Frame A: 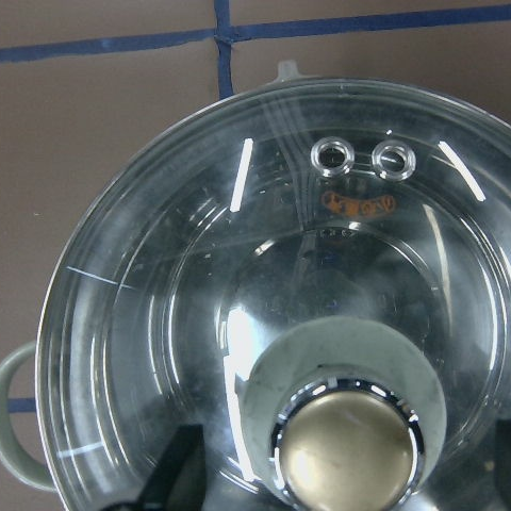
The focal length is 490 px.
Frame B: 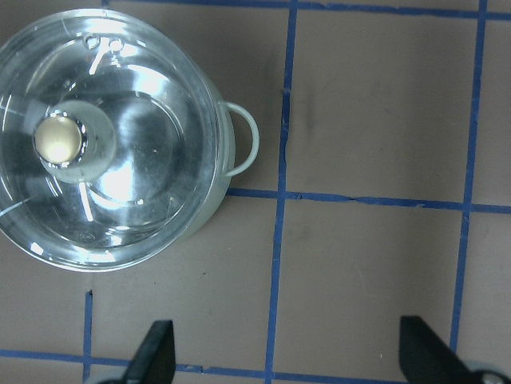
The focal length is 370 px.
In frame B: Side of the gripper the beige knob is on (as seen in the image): left
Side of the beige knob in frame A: right.
